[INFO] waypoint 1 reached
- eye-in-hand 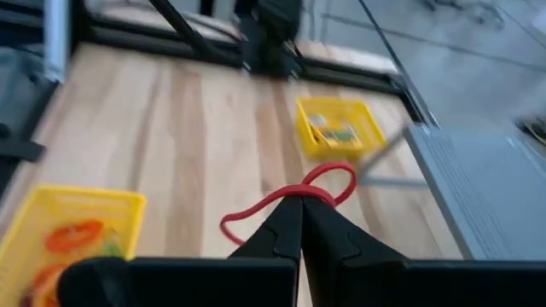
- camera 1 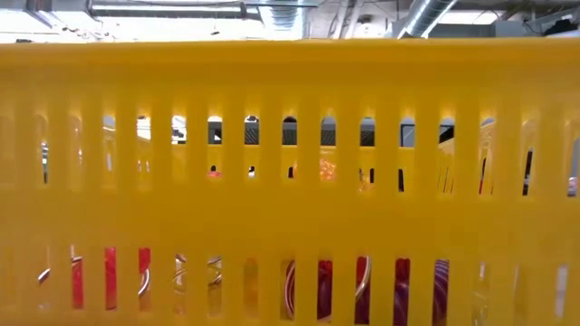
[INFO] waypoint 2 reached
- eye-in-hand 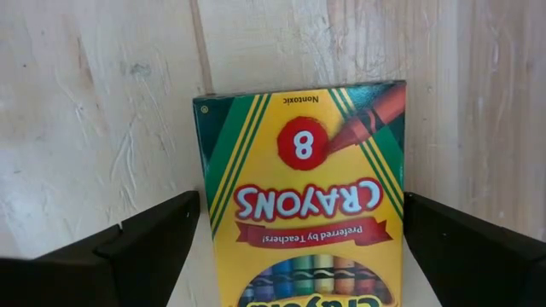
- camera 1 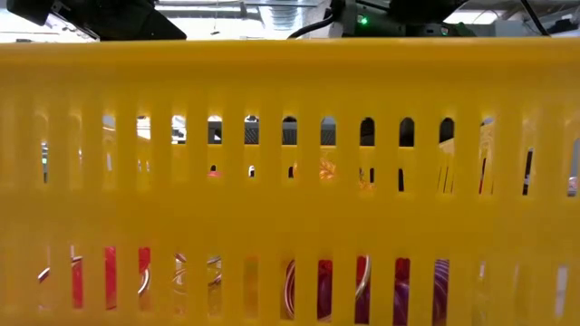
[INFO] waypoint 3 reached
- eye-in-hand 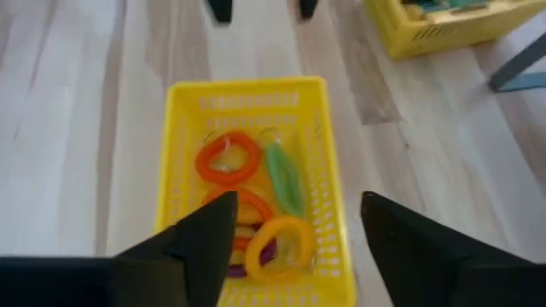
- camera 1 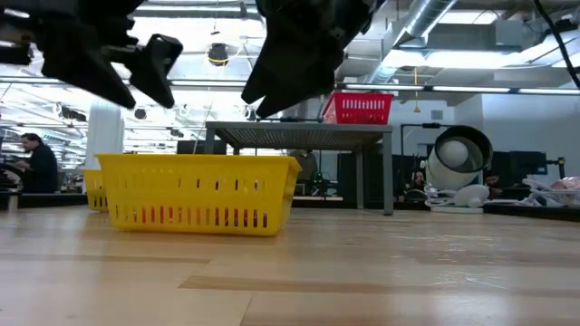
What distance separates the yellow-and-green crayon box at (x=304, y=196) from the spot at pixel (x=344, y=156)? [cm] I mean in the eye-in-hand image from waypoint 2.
1.9 centimetres
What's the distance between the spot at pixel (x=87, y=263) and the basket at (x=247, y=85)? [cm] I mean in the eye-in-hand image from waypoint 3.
17.6 centimetres
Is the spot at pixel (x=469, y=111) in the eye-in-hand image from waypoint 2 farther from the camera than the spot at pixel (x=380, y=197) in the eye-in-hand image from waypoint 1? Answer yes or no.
no
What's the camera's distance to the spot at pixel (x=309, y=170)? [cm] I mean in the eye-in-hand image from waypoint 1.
48.9 centimetres
